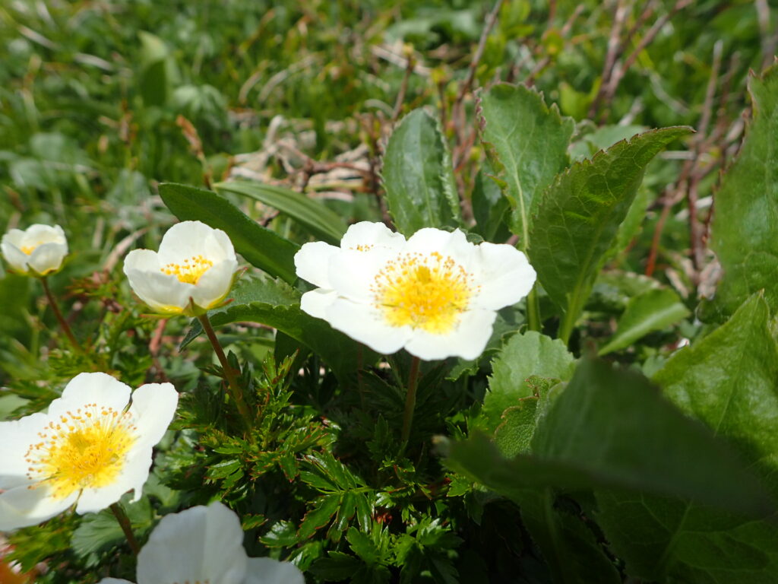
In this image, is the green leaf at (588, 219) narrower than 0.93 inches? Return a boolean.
true
